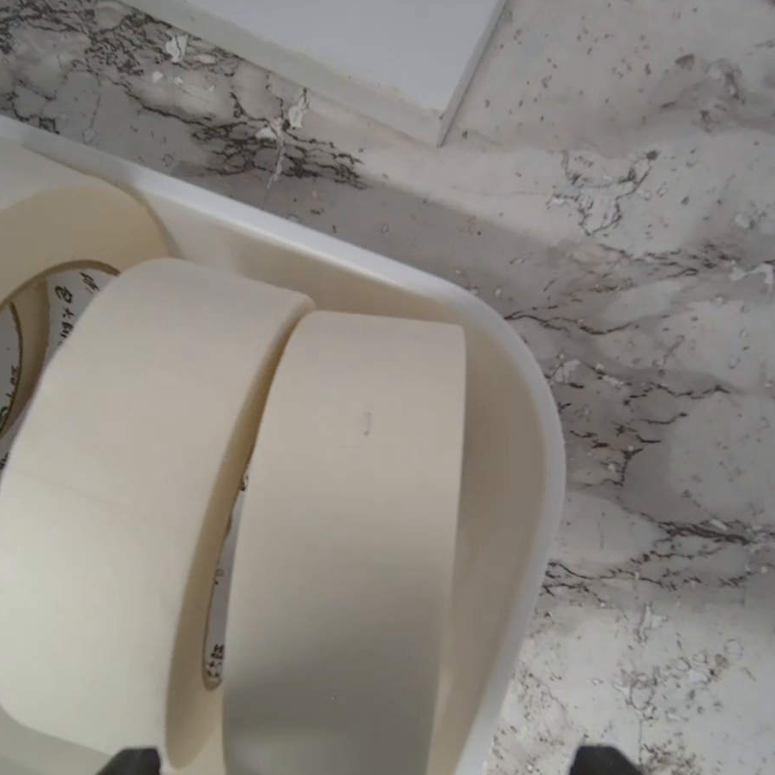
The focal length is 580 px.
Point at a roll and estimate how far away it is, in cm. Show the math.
Position in the image: (338, 601)
Opposite edges: (235, 563), (451, 585)
Apparent span = √((451 - 235)² + (585 - 563)²) = 217 px
Physical span ≈ 3.8 cm
Depth = focal length · physical span / apparent span = 580 · 3.8 / 217 = 10.2 cm
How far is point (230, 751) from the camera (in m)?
0.107
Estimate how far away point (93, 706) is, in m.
0.105
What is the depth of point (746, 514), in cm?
20.7
